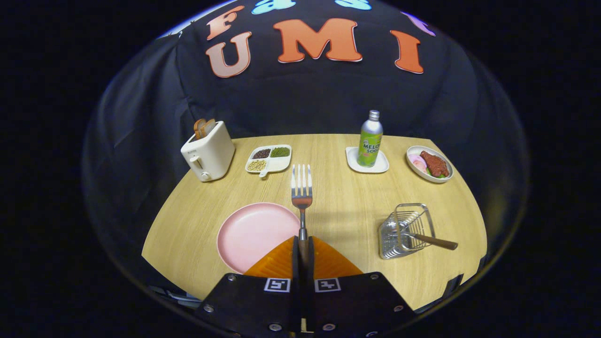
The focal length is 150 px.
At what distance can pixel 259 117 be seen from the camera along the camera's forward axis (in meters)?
0.753

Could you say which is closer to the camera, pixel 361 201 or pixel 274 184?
pixel 361 201

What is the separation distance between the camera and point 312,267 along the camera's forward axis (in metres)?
0.083

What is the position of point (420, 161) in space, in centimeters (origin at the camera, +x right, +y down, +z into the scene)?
(40.5, -5.4, 42.1)

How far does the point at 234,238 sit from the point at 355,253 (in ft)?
0.884

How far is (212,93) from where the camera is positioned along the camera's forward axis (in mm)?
639

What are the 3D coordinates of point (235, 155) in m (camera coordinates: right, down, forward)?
(-0.298, -0.097, 0.610)

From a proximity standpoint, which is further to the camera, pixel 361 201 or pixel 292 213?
pixel 361 201

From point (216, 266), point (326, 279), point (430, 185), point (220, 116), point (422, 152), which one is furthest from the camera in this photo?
point (220, 116)

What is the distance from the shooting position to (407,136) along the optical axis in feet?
2.177

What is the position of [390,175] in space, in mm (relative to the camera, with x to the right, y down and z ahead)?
(267, 0, 424)

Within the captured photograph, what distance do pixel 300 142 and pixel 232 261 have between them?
556mm

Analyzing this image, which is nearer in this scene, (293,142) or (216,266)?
(216,266)

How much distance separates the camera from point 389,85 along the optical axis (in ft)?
1.575

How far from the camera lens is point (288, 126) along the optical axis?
77.5 centimetres

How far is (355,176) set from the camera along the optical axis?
1.451 feet

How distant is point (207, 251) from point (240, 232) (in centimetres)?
11.3

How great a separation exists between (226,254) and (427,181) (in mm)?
601

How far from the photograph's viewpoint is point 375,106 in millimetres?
585

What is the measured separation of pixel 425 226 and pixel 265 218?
0.394 meters

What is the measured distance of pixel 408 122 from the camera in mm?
599

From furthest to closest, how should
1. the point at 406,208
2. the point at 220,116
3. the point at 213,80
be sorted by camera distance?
the point at 220,116 > the point at 213,80 > the point at 406,208

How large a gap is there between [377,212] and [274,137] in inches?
23.24
